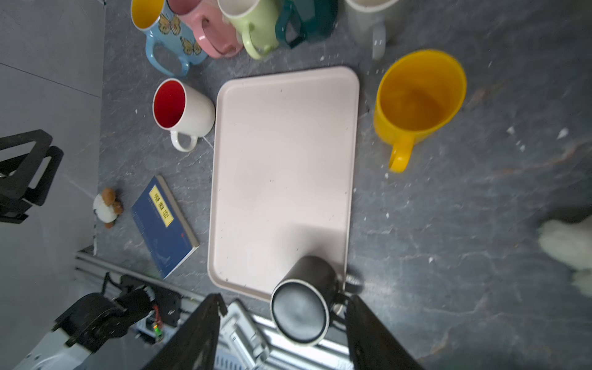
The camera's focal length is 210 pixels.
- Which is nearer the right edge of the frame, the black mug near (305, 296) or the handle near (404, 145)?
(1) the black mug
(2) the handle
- 2
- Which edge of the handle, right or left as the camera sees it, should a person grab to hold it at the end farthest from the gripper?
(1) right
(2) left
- 1
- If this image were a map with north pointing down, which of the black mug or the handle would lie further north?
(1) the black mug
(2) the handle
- 1
